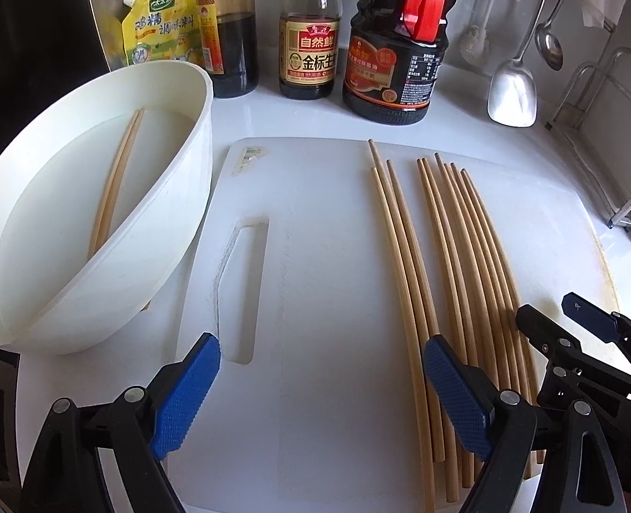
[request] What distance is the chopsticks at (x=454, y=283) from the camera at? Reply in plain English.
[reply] Measured from the camera, the chopsticks at (x=454, y=283) are 16.2 centimetres away.
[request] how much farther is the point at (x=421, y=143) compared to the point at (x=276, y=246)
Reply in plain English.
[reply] Depth-wise, the point at (x=421, y=143) exceeds the point at (x=276, y=246) by 8.4 centimetres.
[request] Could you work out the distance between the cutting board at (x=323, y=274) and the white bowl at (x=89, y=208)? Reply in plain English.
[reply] The direct distance between the cutting board at (x=323, y=274) and the white bowl at (x=89, y=208) works out to 19.4 centimetres.
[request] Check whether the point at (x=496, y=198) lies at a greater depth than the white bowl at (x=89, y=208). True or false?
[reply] True
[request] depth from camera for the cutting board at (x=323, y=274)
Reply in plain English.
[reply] From where the picture was taken, the cutting board at (x=323, y=274) is about 17.0 centimetres away.
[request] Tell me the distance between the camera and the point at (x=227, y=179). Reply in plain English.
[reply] The distance between the camera and the point at (x=227, y=179) comes out to 20.8 centimetres.
